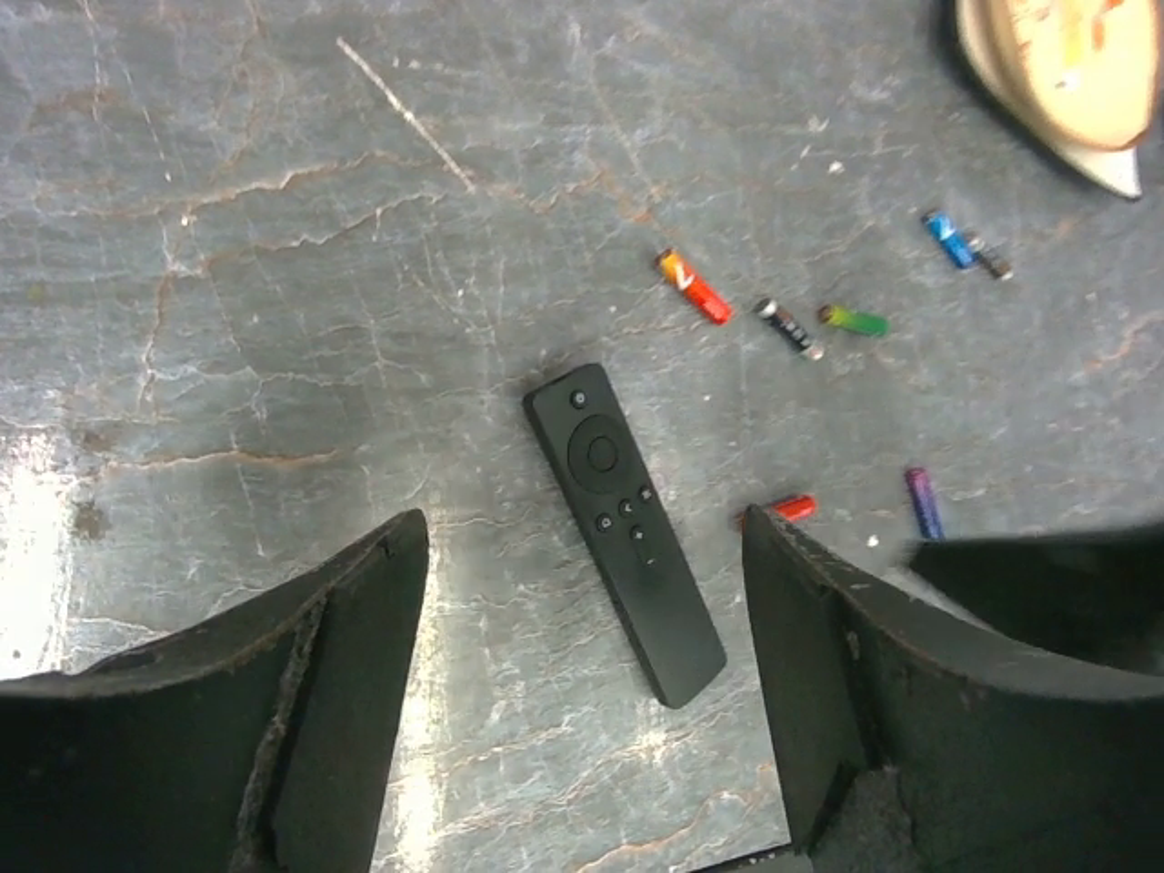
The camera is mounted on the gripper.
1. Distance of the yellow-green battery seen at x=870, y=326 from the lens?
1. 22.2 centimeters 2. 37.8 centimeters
2
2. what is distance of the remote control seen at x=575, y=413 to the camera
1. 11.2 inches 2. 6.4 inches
1
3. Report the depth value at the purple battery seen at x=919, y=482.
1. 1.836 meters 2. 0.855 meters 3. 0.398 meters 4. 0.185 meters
3
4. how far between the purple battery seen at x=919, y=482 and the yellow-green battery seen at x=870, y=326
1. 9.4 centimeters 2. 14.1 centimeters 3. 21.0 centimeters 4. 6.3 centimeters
1
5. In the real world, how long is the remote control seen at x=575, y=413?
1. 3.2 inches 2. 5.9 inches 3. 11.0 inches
2
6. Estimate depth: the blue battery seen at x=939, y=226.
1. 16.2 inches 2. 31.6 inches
1
